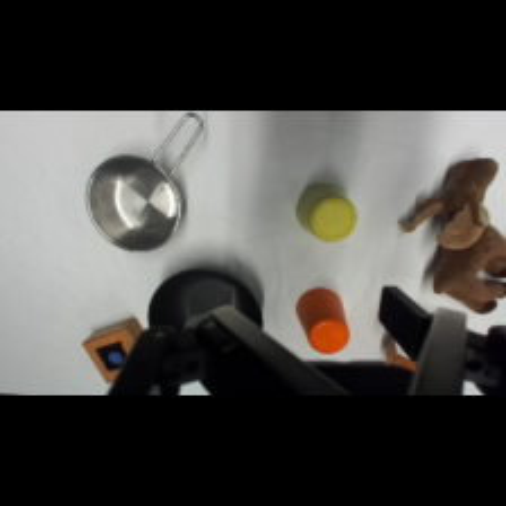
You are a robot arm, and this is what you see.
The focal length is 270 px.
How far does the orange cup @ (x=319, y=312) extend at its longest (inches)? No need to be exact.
4
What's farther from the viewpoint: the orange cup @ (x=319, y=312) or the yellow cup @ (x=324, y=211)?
orange cup
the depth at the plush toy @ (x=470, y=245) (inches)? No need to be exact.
14
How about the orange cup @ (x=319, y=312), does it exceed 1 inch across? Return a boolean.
true
